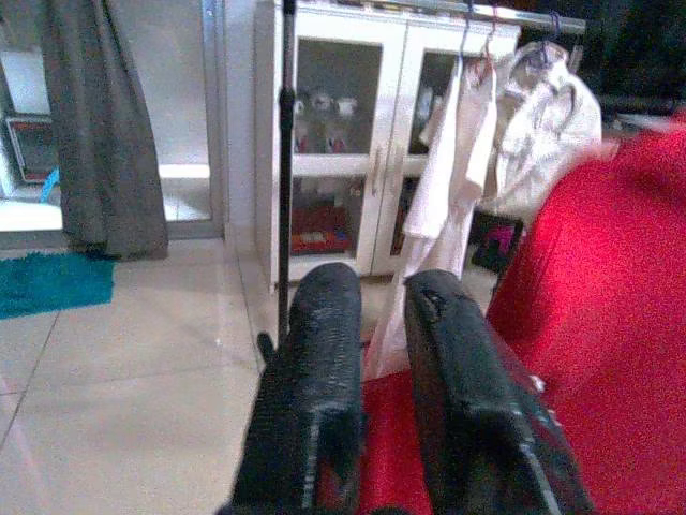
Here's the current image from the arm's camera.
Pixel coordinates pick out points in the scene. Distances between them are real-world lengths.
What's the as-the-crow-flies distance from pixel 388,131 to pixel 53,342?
Around 41.6 in
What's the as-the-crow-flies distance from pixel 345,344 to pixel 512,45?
Around 56.0 in
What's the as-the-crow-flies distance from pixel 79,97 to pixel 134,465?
Around 36.3 in
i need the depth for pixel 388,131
Around 49.2 in
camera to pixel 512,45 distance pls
Around 49.3 in
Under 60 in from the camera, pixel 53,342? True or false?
True
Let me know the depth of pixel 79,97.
Around 44.5 in
